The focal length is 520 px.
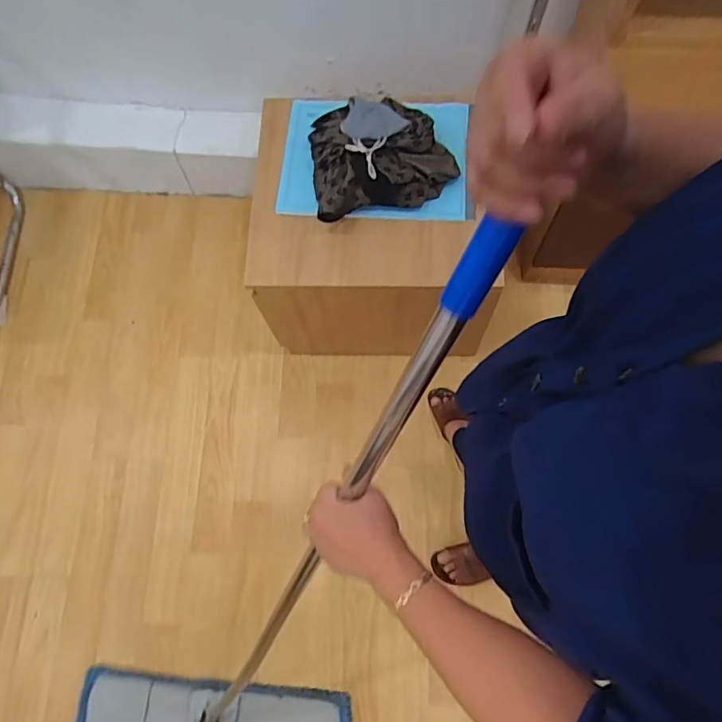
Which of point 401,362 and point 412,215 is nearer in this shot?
point 412,215

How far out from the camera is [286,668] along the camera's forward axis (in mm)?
1175

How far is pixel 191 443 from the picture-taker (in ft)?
4.369

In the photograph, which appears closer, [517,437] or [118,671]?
[517,437]

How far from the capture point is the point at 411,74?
1.416 meters

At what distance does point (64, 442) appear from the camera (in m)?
1.363

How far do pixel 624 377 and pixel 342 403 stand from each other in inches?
45.35

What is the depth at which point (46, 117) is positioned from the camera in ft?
4.890

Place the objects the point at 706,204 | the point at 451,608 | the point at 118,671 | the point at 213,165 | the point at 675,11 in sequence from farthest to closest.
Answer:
1. the point at 213,165
2. the point at 118,671
3. the point at 675,11
4. the point at 451,608
5. the point at 706,204

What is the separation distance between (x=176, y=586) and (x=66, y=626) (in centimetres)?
25.2

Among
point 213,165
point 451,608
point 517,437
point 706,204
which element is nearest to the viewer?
point 706,204

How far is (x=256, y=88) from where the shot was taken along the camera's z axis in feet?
4.440

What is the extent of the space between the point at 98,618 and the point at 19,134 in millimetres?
1344

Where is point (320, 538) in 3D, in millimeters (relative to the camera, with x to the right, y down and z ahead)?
(-37, 164, 469)

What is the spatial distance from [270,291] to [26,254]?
939 millimetres

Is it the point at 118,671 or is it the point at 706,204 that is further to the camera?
the point at 118,671

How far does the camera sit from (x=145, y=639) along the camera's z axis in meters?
1.204

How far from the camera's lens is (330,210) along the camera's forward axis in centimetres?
103.9

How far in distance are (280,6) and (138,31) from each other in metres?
0.349

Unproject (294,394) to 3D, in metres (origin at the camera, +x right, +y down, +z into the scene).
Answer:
(-0.178, 0.091, 1.385)

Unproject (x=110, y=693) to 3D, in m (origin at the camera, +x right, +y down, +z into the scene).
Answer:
(-0.543, 0.723, 1.089)

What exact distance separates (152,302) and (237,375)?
0.353 meters

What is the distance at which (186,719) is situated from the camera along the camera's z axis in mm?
1090
